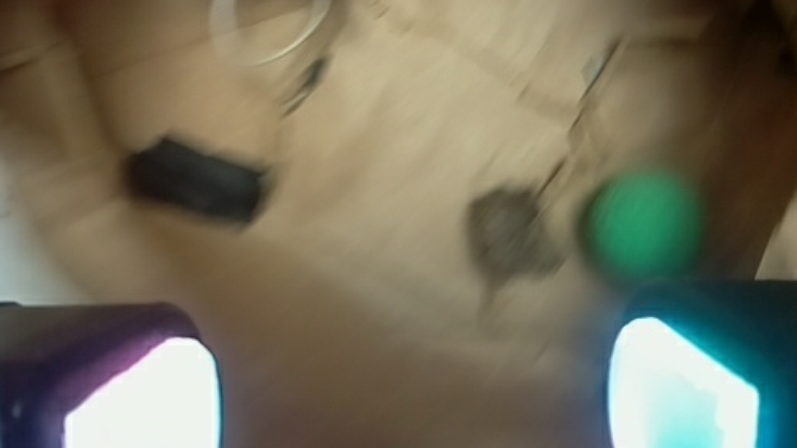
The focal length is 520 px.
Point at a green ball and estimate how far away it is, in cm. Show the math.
Location: (641, 226)
Opposite edges: (580, 225), (704, 225)
Size in the image = 704 - 580 = 124 px
Physical size: about 4.7 cm
Distance from the camera = focal length * physical size / size in the image = 520 * 4.7 / 124 = 19.7 cm
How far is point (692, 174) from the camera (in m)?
0.207
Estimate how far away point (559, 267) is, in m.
0.202
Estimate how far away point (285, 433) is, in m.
0.211
